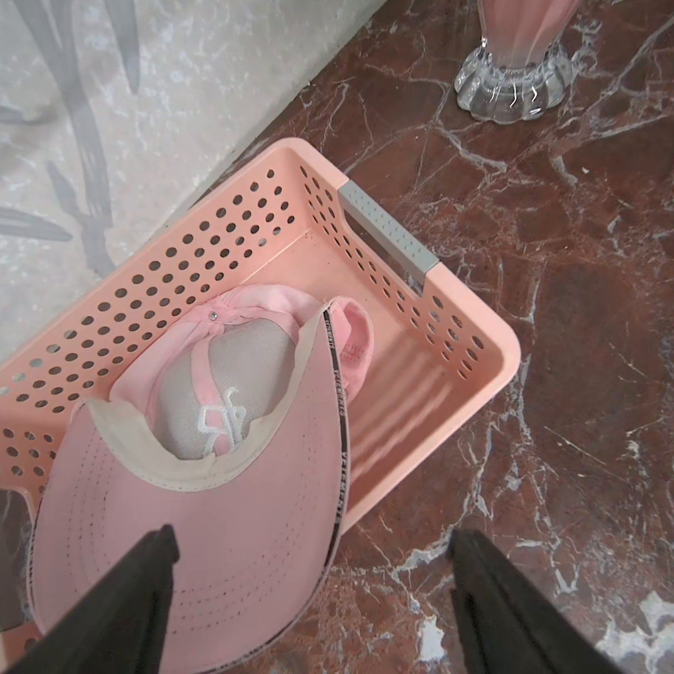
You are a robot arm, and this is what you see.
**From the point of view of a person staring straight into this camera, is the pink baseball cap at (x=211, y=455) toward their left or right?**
Right.

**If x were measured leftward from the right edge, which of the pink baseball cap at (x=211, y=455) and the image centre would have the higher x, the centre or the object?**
The object.

